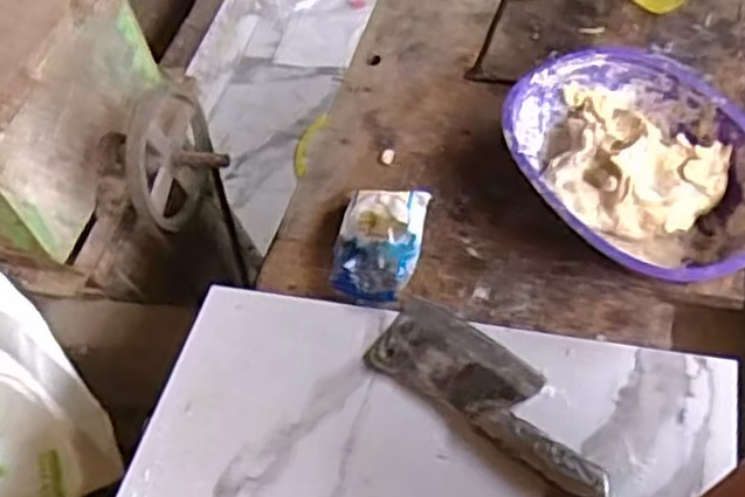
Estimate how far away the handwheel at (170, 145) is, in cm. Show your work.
Opposite edges: (174, 76), (174, 234)
Physical span ≈ 21.2 cm
Span in pixels = 234 - 76 = 158 px
Focal length ≈ 810 px
Depth = focal length × physical span / span in pixels = 810 × 21.2 / 158 = 108.7 cm
